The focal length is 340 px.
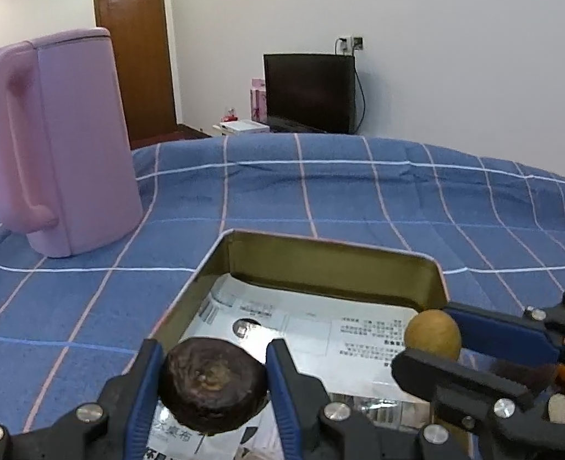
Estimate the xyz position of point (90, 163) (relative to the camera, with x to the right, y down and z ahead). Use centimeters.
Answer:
(-17.3, -6.6, 27.0)

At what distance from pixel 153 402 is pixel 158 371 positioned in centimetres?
1.2

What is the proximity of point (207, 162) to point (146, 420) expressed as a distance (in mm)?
354

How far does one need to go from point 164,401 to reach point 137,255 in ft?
0.70

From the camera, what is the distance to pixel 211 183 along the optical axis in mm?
391

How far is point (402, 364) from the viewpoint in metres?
0.11

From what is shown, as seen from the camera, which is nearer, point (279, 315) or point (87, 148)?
point (279, 315)

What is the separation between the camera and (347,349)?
0.654 ft

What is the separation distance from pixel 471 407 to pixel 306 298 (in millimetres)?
163

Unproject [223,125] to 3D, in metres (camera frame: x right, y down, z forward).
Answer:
(-0.387, -0.723, 2.228)

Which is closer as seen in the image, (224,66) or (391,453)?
(391,453)

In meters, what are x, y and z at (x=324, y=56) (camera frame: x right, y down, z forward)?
(0.254, -0.898, 1.587)

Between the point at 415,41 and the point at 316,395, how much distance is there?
1.60 m

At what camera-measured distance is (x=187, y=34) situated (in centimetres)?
333.2

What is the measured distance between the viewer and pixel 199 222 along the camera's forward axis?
34.0 cm

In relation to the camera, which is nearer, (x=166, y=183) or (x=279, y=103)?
(x=166, y=183)

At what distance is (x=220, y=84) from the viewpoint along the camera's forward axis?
3029mm

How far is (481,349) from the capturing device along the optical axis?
117 millimetres

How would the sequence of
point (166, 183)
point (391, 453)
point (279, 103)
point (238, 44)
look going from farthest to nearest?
point (238, 44)
point (279, 103)
point (166, 183)
point (391, 453)

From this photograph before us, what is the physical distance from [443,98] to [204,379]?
4.928 feet

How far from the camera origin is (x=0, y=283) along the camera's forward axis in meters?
0.23

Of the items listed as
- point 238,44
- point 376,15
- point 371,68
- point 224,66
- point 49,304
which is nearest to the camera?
point 49,304

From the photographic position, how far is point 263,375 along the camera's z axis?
0.10 m
